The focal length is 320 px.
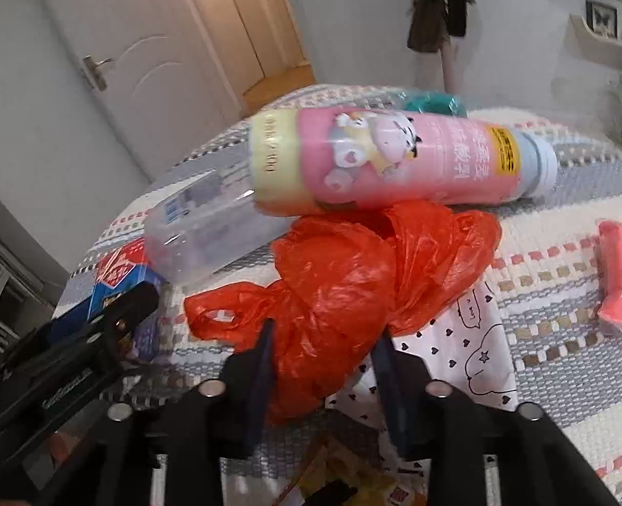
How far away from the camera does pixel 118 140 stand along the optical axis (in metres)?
1.32

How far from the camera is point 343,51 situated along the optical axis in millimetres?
1408

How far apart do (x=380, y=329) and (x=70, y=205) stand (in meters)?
1.59

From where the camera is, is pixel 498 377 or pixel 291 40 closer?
pixel 498 377

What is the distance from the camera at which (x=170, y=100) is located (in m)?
1.57

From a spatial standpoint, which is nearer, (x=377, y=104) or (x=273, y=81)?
(x=377, y=104)

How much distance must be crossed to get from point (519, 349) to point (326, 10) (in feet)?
5.53

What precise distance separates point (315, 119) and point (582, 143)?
23.5cm

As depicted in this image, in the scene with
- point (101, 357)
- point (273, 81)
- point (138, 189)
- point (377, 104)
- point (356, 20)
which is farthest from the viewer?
point (273, 81)

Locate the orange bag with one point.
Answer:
(348,279)

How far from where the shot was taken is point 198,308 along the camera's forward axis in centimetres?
14.5

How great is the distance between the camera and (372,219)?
13.5 centimetres

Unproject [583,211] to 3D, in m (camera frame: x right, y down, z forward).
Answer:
(0.179, -0.028, 0.148)

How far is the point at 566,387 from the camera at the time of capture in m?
0.10

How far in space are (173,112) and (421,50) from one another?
139.1 cm

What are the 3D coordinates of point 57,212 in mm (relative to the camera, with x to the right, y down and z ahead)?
(-1182, -186, 1104)

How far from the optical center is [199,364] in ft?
0.56

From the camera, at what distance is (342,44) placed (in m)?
1.37

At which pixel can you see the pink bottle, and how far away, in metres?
(399, 157), 0.125 metres
